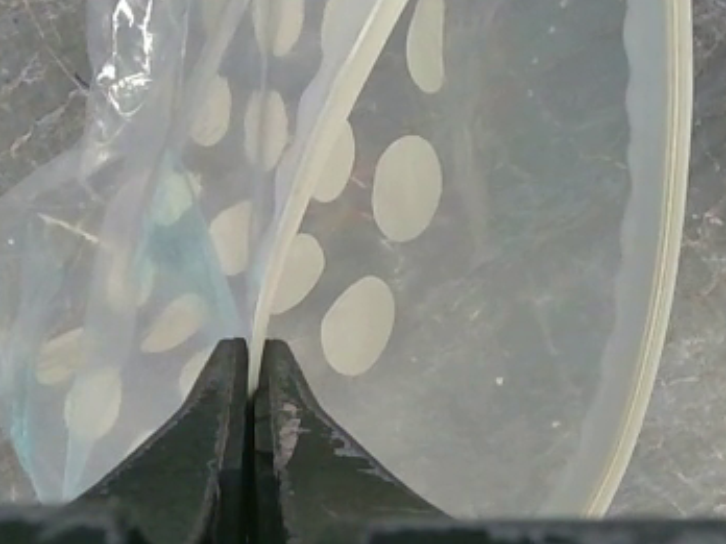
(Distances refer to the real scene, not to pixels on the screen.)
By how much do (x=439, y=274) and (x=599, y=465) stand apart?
3.76 inches

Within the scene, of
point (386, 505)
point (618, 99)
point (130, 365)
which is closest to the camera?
point (386, 505)

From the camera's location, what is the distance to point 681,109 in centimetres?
31.1

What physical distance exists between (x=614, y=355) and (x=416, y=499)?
10.18 inches

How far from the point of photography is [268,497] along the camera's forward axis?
8.1 centimetres

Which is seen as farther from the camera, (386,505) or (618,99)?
(618,99)

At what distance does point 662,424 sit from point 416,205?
0.124 meters

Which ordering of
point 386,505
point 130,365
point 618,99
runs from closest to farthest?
point 386,505
point 618,99
point 130,365

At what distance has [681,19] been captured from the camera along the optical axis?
0.307 metres

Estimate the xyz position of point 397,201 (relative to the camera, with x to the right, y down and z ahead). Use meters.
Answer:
(0.013, -0.029, 0.336)

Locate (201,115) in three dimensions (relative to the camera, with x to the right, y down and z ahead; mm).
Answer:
(-67, -64, 328)

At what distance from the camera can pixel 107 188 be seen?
0.335 metres

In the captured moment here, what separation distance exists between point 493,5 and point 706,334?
147 mm

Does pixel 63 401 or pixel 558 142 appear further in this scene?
pixel 63 401

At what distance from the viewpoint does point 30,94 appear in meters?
0.339

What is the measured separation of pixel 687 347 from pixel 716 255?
3.5 centimetres

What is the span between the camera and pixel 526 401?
0.329 meters

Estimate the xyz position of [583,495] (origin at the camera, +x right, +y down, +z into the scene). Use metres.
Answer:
(0.084, 0.086, 0.328)

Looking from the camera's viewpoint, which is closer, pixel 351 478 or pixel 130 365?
pixel 351 478

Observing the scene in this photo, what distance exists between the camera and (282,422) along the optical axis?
103 mm

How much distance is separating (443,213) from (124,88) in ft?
0.466

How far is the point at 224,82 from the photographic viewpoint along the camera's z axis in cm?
32.7

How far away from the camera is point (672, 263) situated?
313mm
